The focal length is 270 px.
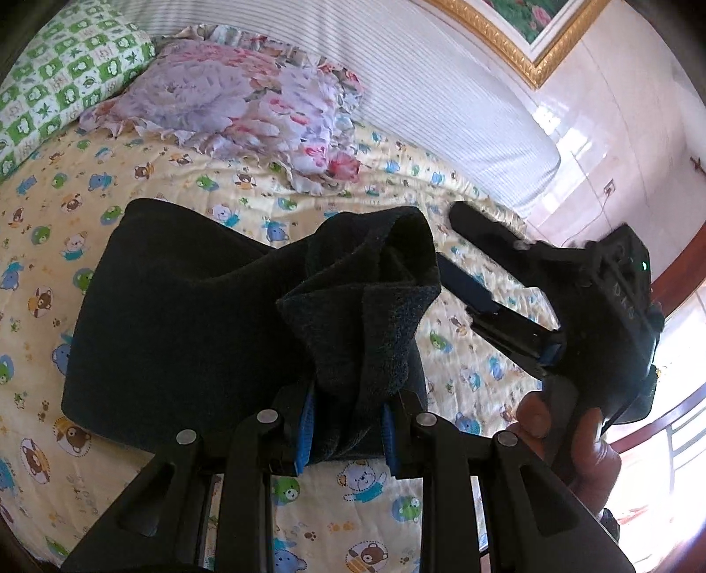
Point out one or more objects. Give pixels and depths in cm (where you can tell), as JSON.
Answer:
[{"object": "floral pillow", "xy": [230, 106], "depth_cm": 28.2}, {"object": "green checked pillow", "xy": [66, 75]}, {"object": "bedspread", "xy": [133, 176], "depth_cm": 21.3}, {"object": "dark pants", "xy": [185, 318]}]

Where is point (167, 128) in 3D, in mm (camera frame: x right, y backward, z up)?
(-247, -258, 231)

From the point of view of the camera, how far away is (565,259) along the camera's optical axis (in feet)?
0.29

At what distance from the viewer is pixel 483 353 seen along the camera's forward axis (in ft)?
0.98

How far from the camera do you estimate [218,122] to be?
285mm

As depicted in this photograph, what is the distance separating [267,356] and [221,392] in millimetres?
30

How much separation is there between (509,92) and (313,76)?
550 millimetres

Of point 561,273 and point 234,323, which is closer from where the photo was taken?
point 561,273

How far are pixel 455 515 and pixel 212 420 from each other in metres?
0.11

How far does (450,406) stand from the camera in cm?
22.8

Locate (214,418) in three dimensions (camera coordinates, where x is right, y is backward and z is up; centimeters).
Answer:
(-6.4, -11.1, -5.9)

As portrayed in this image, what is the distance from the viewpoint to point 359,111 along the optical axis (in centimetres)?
47.4

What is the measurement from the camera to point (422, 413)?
0.08 m

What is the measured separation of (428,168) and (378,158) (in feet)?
0.46

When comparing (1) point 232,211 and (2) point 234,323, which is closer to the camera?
(2) point 234,323

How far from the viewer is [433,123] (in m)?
0.51

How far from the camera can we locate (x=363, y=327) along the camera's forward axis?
93 mm

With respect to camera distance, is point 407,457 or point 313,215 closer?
point 407,457
